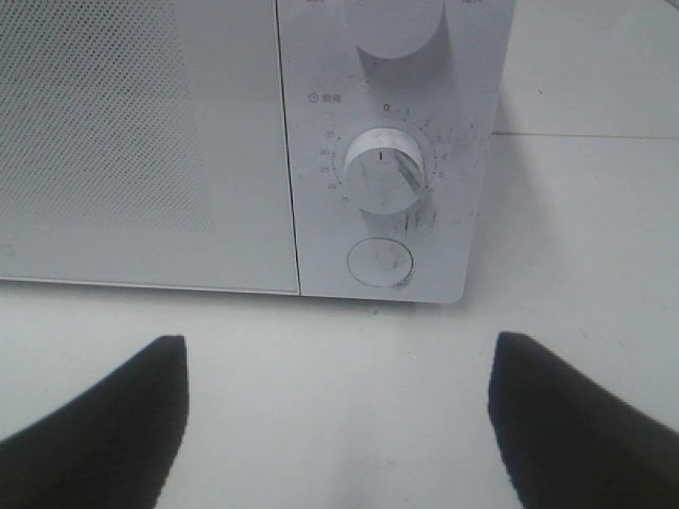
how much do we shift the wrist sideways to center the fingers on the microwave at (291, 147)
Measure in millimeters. 20 to the left
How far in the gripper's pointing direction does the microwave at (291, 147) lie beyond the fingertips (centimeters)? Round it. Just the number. 15
